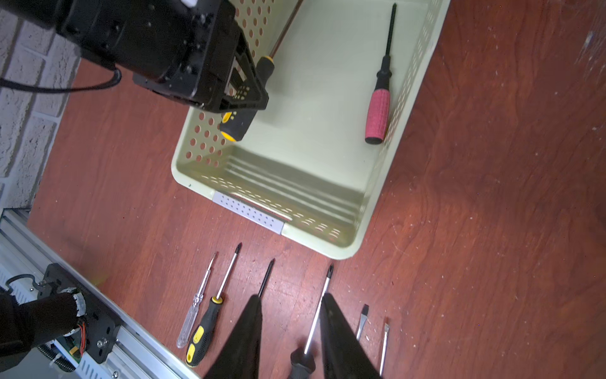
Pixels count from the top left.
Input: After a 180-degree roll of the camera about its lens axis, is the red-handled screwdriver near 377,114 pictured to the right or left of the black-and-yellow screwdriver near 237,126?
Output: Left.
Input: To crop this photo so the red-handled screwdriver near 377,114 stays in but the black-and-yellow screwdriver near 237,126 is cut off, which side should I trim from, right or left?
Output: Left.
